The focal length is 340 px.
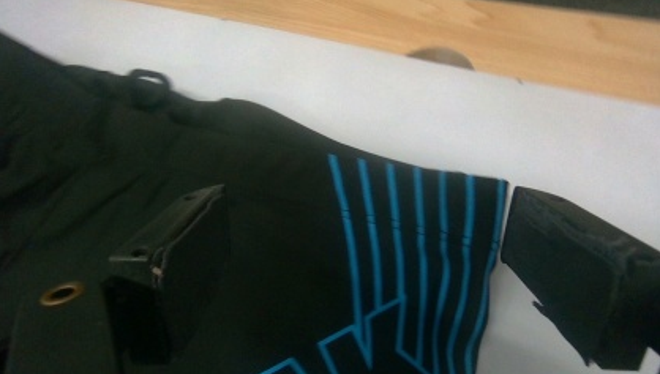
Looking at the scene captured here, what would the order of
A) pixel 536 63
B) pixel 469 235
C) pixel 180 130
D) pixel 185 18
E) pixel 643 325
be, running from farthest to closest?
1. pixel 185 18
2. pixel 536 63
3. pixel 180 130
4. pixel 469 235
5. pixel 643 325

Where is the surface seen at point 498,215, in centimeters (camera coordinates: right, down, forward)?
(5.3, 0.9, 10.7)

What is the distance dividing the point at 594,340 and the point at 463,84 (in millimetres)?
147

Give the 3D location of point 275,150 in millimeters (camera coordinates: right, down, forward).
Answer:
(-25, -17, 161)

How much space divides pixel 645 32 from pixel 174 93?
291 mm

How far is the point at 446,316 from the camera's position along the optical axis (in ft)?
0.34

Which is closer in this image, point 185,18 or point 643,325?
point 643,325

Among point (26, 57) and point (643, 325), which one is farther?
point (26, 57)

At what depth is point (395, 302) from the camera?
4.25 inches

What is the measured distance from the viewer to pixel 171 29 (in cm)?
24.8

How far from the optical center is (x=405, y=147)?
0.17 meters

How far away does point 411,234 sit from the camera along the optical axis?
118mm

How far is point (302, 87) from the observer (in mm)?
199

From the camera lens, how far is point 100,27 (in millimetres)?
262

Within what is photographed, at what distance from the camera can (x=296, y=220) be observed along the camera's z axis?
0.14 meters

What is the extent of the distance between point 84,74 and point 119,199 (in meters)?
0.10

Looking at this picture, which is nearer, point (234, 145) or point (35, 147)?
point (234, 145)

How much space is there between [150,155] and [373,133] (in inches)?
4.44

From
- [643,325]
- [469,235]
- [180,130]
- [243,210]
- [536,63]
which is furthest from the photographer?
[536,63]

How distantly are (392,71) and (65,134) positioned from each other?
185mm

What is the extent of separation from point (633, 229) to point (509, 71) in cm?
11.9

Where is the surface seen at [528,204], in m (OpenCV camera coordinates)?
(0.047, 0.004, 0.081)

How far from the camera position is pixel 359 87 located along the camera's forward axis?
193mm
